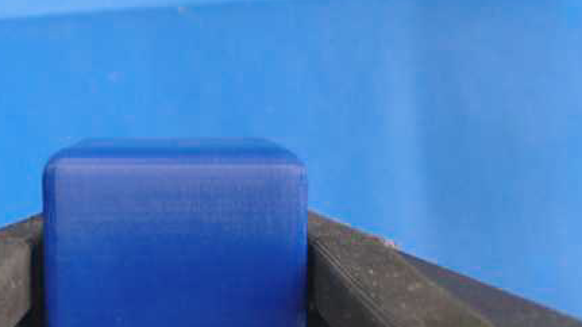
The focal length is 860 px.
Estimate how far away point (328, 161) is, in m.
0.368
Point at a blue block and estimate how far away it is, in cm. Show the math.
Location: (174, 269)
Endpoints: (43, 272), (307, 272)
Span in the image = 307 − 43 = 264 px
Real span ≈ 4.0 cm
Distance = focal length × real span ÷ span in the image = 860 × 4.0 ÷ 264 = 13.0 cm
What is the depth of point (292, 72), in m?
0.365
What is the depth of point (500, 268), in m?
0.371
